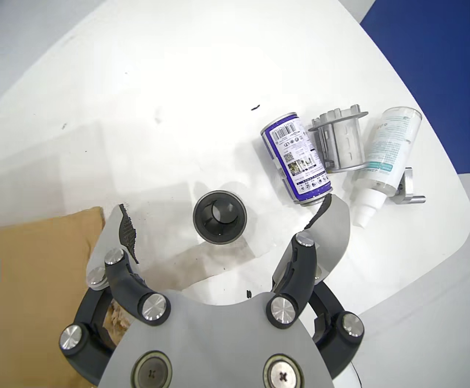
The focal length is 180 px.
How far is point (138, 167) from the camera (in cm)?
25.2
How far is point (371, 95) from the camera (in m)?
0.209
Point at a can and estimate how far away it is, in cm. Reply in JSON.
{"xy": [296, 158], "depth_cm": 18.0}
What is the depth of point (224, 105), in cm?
23.6
